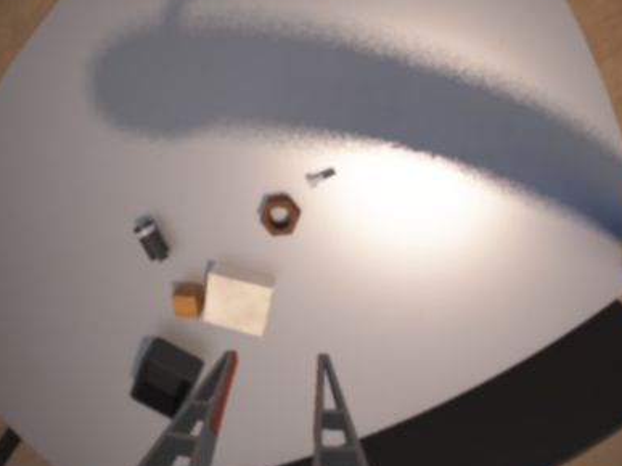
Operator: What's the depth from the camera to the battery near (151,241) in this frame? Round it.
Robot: About 41 cm
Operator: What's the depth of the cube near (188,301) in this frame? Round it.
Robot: About 43 cm
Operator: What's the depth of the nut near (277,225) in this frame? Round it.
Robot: About 41 cm
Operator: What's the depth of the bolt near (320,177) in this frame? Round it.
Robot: About 39 cm
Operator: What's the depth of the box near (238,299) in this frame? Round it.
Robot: About 43 cm
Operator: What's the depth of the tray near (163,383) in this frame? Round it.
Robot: About 53 cm
